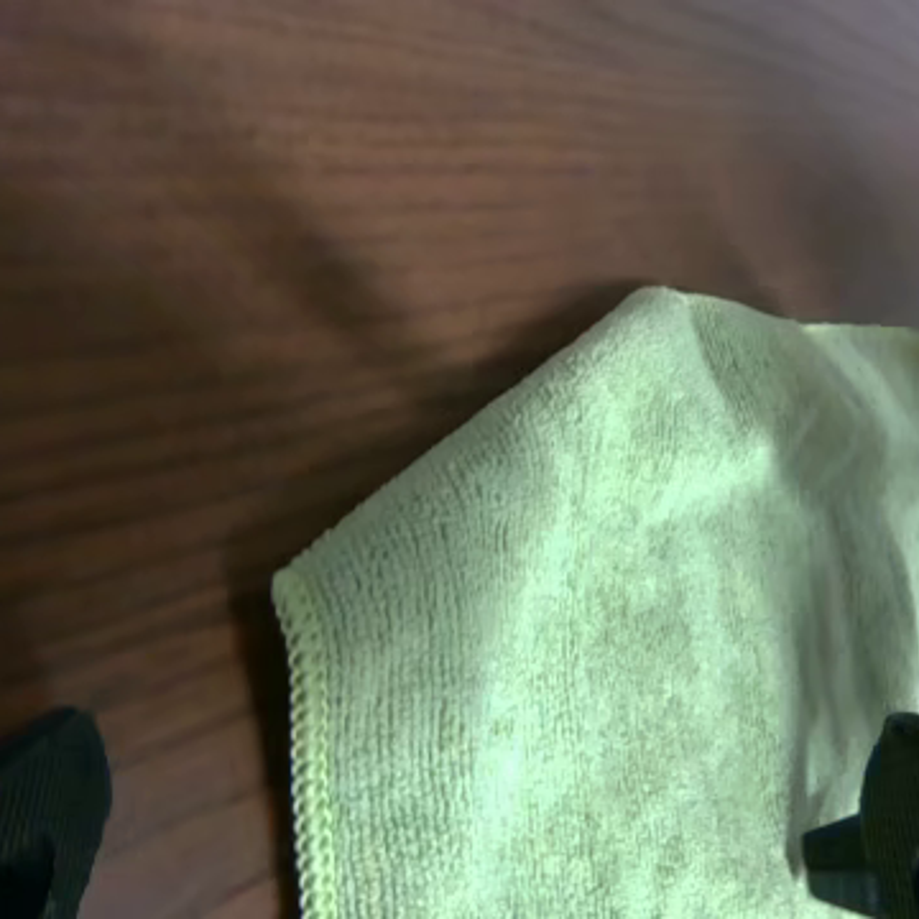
Prompt: gripper pushed 100 millimeters where it points... still short of the lime-green cloth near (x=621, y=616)?
Response: No

Prompt: Which way should I jog the tool to line it up with the lime-green cloth, left or right?
Response: right

